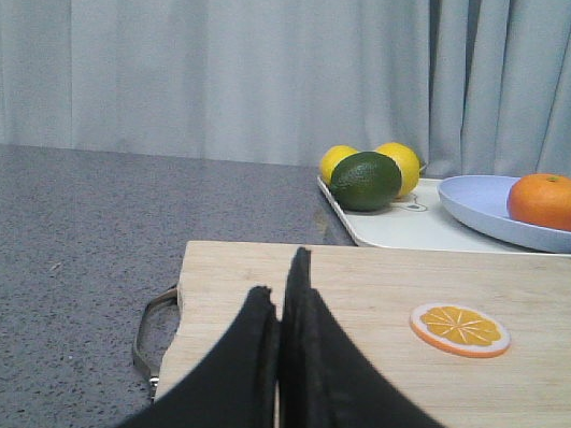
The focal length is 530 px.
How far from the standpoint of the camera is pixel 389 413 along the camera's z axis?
0.235ft

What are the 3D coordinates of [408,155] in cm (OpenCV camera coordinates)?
(14.5, -6.9, 62.2)

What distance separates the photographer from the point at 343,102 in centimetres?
76.9

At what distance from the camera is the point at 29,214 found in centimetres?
49.4

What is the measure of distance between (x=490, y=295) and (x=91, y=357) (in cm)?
26.3

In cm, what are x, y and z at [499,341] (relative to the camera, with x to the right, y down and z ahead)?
(12.3, 7.3, 30.6)

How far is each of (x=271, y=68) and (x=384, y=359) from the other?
542 millimetres

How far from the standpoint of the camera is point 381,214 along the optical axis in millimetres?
581

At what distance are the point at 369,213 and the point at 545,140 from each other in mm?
414

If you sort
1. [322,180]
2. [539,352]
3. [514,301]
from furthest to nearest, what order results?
[322,180], [514,301], [539,352]

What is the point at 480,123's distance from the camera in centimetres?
80.3

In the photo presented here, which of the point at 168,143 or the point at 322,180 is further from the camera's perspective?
the point at 168,143

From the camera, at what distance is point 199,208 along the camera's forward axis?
554mm

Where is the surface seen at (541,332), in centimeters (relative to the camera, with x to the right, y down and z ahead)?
(15.8, 7.3, 32.8)

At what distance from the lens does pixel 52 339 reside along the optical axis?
302 millimetres

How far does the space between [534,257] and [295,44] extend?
1.437 feet

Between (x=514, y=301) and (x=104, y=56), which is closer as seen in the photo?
(x=514, y=301)

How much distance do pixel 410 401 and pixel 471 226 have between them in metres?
0.49

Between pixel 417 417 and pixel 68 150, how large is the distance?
0.76m

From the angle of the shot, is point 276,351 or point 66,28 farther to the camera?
point 66,28

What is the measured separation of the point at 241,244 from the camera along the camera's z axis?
0.42 meters

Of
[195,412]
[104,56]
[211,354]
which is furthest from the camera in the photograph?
[104,56]

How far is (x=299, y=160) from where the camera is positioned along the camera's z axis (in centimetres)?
79.5
